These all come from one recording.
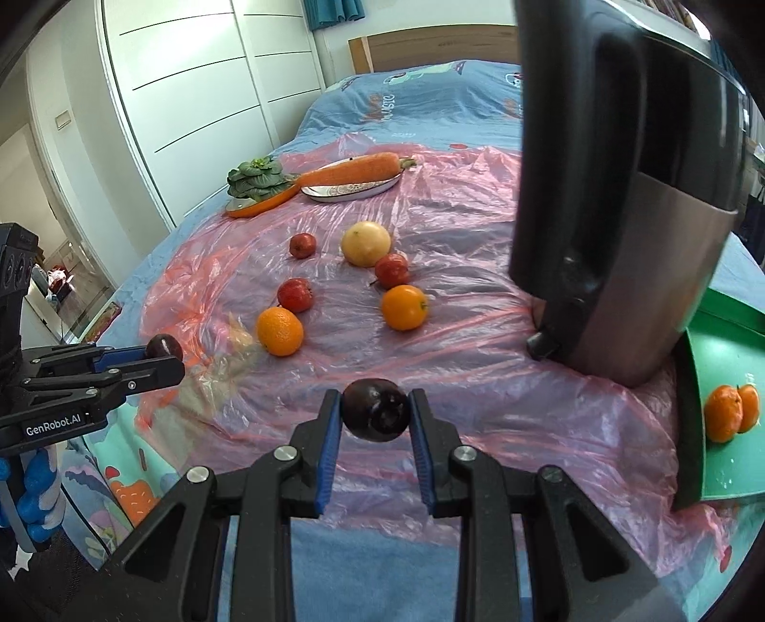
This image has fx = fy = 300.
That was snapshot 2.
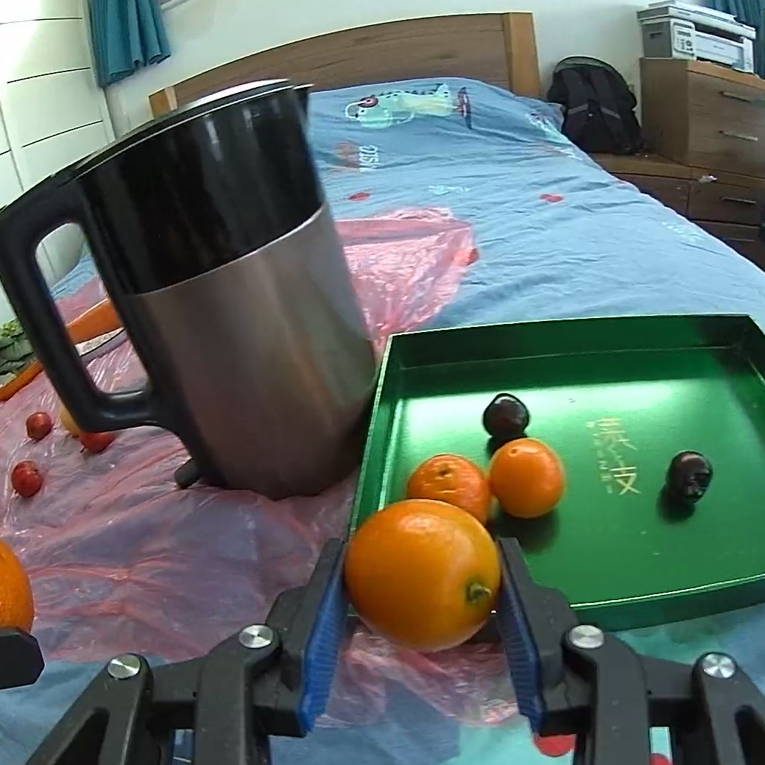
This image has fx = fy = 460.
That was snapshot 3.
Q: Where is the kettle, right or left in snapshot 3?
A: Left
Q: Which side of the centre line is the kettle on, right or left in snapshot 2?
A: Right
